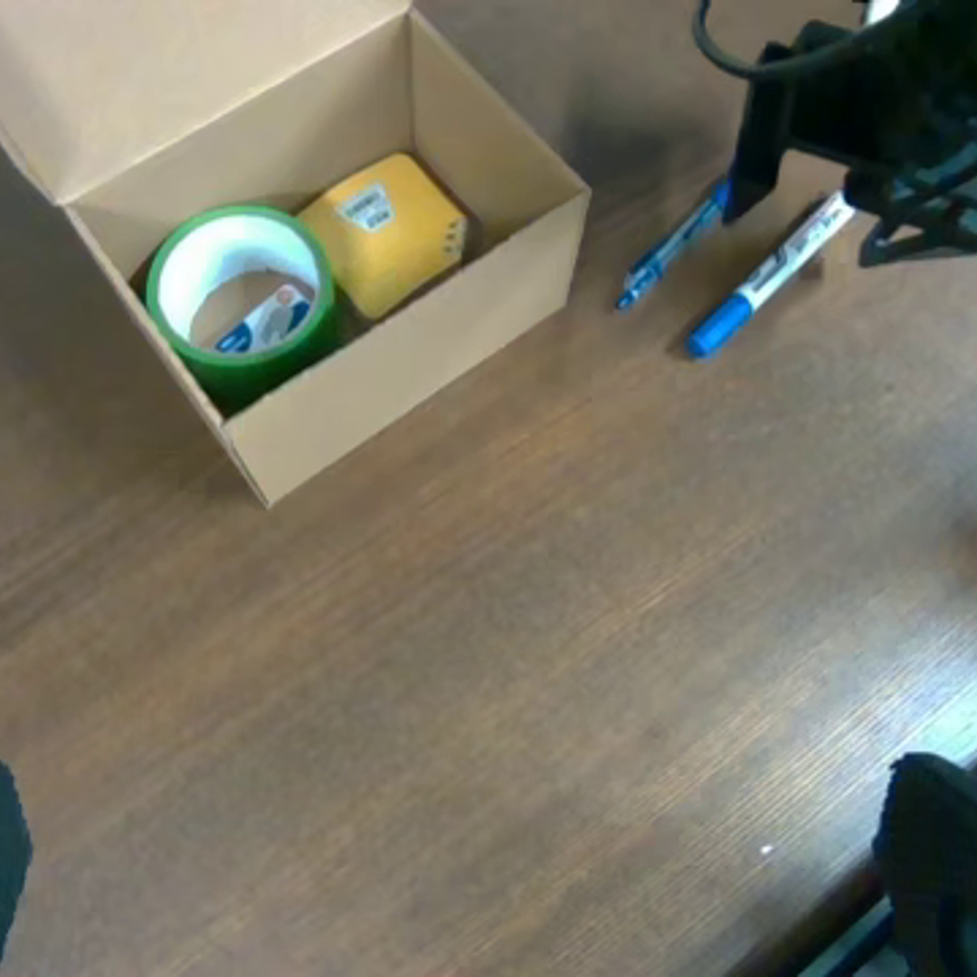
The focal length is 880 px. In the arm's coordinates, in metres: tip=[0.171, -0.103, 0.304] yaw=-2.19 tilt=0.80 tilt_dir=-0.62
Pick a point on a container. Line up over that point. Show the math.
Container: pixel (411, 337)
Going straight down, the gripper lands at: (456, 805)
Gap right in the picture ≈ -0.022 m
Gap up in the picture ≈ 0.192 m
Picture right, in the arm's axes = (cos(yaw), sin(yaw)) = (cos(-2.19), sin(-2.19)) = (-0.580, -0.814)
Picture up, in the arm's axes = (-sin(yaw), cos(yaw)) = (0.814, -0.580)
Move = gap right × picture right + gap up × picture up = -0.022 × (-0.580, -0.814) + 0.192 × (0.814, -0.580) = (0.169, -0.093) m
Target = tip + move = (0.171, -0.103) + (0.169, -0.093) = (0.340, -0.196) m
Length of the move = √(0.169² + (-0.093)²) = 0.193 m
Lined up before the move (within 0.02 m)? 0.193 ≥ 0.02, so no
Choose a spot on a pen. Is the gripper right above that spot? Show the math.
Pen: pixel (671, 251)
Going straight down, the gripper lands at: (456, 805)
Gap right in the picture ≈ 0.115 m
Gap up in the picture ≈ 0.286 m
Picture right, in the arm's axes = (cos(yaw), sin(yaw)) = (cos(-2.19), sin(-2.19)) = (-0.580, -0.814)
Picture up, in the arm's axes = (-sin(yaw), cos(yaw)) = (0.814, -0.580)
Move = gap right × picture right + gap up × picture up = 0.115 × (-0.580, -0.814) + 0.286 × (0.814, -0.580) = (0.166, -0.259) m
Target = tip + move = (0.171, -0.103) + (0.166, -0.259) = (0.337, -0.362) m
Length of the move = √(0.166² + (-0.259)²) = 0.308 m
Lined up (within 0.02 m)? 0.308 ≥ 0.02, so no
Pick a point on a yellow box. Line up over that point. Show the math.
Yellow box: pixel (384, 229)
Going straight down, the gripper lands at: (456, 805)
Gap right in the picture ≈ -0.041 m
Gap up in the picture ≈ 0.291 m
Picture right, in the arm's axes = (cos(yaw), sin(yaw)) = (cos(-2.19), sin(-2.19)) = (-0.580, -0.814)
Picture up, in the arm's axes = (-sin(yaw), cos(yaw)) = (0.814, -0.580)
Move = gap right × picture right + gap up × picture up = -0.041 × (-0.580, -0.814) + 0.291 × (0.814, -0.580) = (0.261, -0.135) m
Target = tip + move = (0.171, -0.103) + (0.261, -0.135) = (0.432, -0.238) m
Length of the move = √(0.261² + (-0.135)²) = 0.294 m
Lined up before the move (within 0.02 m)? 0.294 ≥ 0.02, so no
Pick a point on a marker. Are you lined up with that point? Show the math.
Marker: pixel (766, 272)
Going straight down, the gripper lands at: (456, 805)
Gap right in the picture ≈ 0.163 m
Gap up in the picture ≈ 0.269 m
Picture right, in the arm's axes = (cos(yaw), sin(yaw)) = (cos(-2.19), sin(-2.19)) = (-0.580, -0.814)
Picture up, in the arm's axes = (-sin(yaw), cos(yaw)) = (0.814, -0.580)
Move = gap right × picture right + gap up × picture up = 0.163 × (-0.580, -0.814) + 0.269 × (0.814, -0.580) = (0.124, -0.289) m
Target = tip + move = (0.171, -0.103) + (0.124, -0.289) = (0.295, -0.392) m
Length of the move = √(0.124² + (-0.289)²) = 0.314 m
Lined up (within 0.02 m)? 0.314 ≥ 0.02, so no
